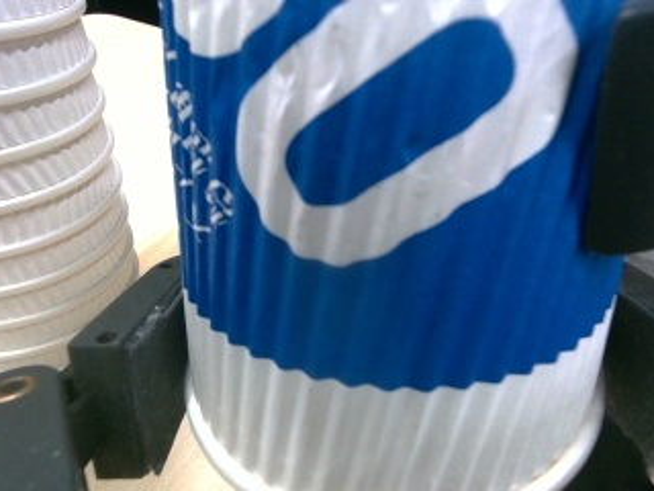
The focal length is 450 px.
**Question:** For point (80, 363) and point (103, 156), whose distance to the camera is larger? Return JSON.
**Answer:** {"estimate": "point (103, 156)"}

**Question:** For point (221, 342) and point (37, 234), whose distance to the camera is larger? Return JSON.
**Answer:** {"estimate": "point (37, 234)"}

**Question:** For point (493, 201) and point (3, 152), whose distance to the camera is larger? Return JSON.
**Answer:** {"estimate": "point (3, 152)"}

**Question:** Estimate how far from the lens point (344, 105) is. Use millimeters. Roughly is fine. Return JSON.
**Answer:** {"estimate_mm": 43}

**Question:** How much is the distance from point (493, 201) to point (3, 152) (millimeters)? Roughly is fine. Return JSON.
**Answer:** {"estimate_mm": 127}

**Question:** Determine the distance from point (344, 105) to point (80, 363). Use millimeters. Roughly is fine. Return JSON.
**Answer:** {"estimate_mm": 53}

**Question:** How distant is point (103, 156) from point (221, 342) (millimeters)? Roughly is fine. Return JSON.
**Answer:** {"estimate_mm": 114}

